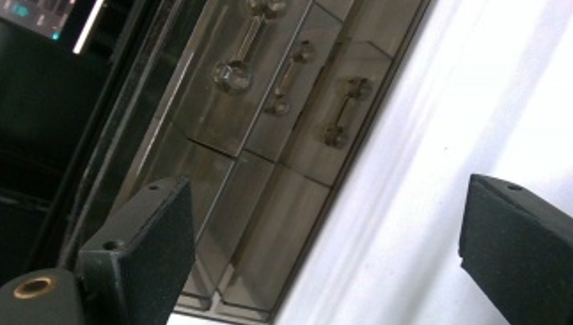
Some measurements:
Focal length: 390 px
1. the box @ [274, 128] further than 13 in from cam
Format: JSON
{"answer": false}
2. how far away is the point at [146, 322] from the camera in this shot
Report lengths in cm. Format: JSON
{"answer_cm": 7}
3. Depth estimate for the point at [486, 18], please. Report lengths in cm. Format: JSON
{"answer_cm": 16}
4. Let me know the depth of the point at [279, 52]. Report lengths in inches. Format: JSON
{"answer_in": 7}
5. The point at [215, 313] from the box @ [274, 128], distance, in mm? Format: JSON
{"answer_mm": 94}
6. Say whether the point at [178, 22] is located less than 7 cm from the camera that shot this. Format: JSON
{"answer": false}
